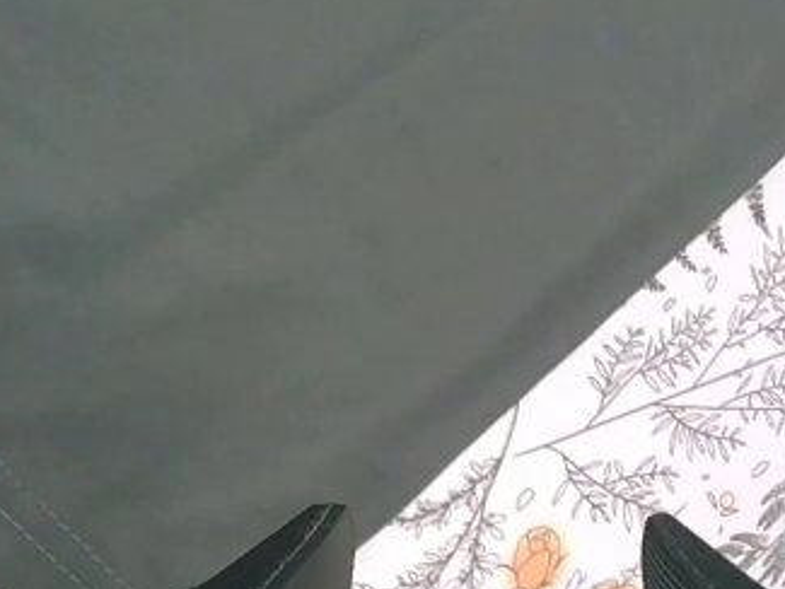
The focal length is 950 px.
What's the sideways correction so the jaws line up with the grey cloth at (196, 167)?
0.064 m to the left
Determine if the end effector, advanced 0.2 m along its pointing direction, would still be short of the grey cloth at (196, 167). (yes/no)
No
